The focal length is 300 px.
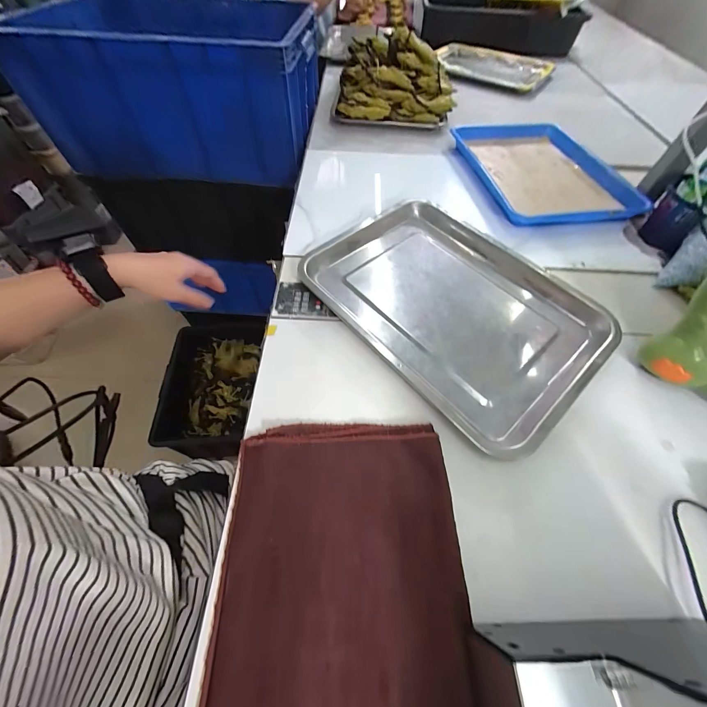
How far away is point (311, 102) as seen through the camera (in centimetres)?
69.4

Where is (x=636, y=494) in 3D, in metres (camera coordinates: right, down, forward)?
(0.261, 0.130, 0.278)

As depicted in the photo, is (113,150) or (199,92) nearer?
(199,92)

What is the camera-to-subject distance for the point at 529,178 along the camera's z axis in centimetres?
56.5

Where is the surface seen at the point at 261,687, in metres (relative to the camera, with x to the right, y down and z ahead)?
(-0.065, 0.236, 0.212)

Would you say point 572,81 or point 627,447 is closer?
point 627,447

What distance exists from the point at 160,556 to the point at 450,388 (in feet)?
1.093

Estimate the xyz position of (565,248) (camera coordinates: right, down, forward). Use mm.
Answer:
(324, -161, 461)

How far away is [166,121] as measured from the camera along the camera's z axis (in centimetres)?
57.2

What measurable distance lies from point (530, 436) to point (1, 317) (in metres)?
0.529

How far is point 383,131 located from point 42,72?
1.994 ft

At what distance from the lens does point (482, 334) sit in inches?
14.76

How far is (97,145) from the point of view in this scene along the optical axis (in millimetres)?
595

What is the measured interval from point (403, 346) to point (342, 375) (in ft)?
0.277

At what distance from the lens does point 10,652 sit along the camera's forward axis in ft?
0.545

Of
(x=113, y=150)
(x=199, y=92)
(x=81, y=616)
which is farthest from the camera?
(x=113, y=150)

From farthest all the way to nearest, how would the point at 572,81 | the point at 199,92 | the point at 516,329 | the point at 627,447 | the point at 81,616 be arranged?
1. the point at 572,81
2. the point at 199,92
3. the point at 516,329
4. the point at 627,447
5. the point at 81,616

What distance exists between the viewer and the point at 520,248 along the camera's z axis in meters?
0.459

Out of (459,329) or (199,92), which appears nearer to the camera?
(459,329)

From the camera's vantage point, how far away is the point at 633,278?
43.3 centimetres

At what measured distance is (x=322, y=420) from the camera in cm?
31.4

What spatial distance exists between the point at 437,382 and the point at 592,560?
19.2cm

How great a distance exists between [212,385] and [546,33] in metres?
1.521
